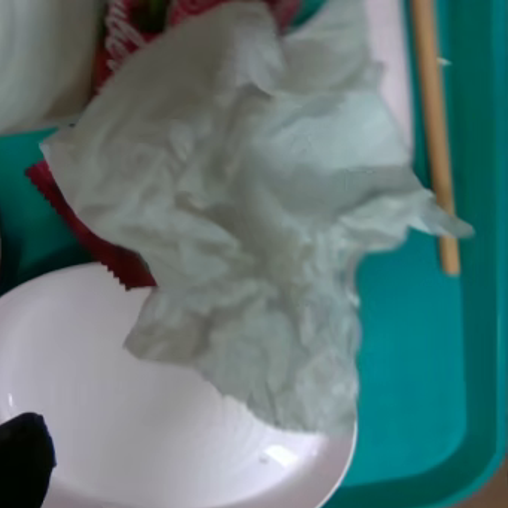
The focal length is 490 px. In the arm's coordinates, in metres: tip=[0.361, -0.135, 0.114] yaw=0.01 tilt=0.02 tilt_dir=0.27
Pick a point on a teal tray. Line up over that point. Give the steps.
Teal tray: pixel (435, 318)
Where the gripper would land: (276, 292)
Offset right in the picture ~ 0.075 m
Offset up in the picture ~ -0.045 m
Picture right, in the arm's axes = (cos(yaw), sin(yaw)) = (cos(0.01), sin(0.01)) = (1.000, 0.010)
Picture up, in the arm's axes = (-sin(yaw), cos(yaw)) = (-0.010, 1.000)
Move = offset right * picture right + offset up * picture up = 0.075 * (1.000, 0.010) + (-0.045) * (-0.010, 1.000) = (0.075, -0.044) m
Goal = tip + move = (0.361, -0.135) + (0.075, -0.044) = (0.436, -0.179) m
Length of the move = sqrt(0.075**2 + (-0.044)**2) = 0.087 m
Lined up to begin with (within 0.02 m)? 0.087 >= 0.02, so no
